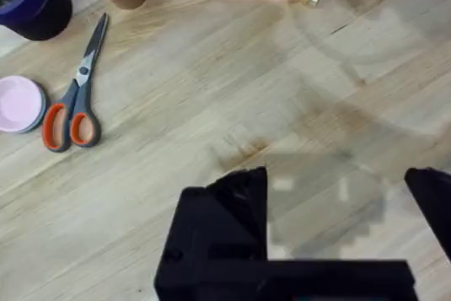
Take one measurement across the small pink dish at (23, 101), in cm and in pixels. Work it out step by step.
Real size ~ 7.6 cm
Opposite edges: (23, 77), (23, 131)
Size in pixels = 131 - 77 = 54 px
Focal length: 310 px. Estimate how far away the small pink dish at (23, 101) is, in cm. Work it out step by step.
Distance from the camera = focal length * real size / size in pixels = 310 * 7.6 / 54 = 43.6 cm
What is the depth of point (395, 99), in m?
0.430
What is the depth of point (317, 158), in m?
0.425
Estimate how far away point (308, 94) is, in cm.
43.4
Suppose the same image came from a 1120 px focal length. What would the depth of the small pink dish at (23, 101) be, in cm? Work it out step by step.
Distance from the camera = focal length * real size / size in pixels = 1120 * 7.6 / 54 = 157.6 cm
